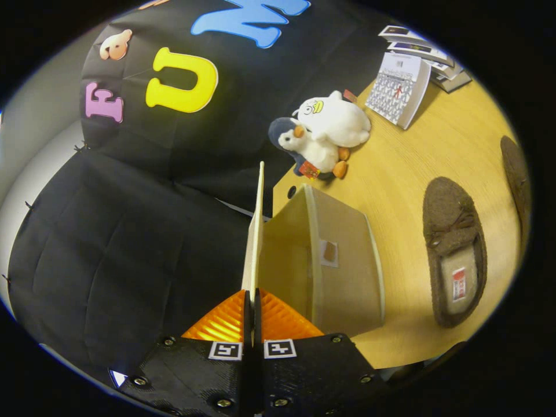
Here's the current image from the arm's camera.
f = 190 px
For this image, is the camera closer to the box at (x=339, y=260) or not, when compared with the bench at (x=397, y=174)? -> Yes
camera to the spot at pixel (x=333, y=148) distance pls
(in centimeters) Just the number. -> 47
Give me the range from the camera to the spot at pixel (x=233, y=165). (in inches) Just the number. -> 34
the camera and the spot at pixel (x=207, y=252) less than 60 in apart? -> Yes
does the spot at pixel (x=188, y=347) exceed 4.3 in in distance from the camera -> No
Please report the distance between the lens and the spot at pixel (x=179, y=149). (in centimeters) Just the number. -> 78
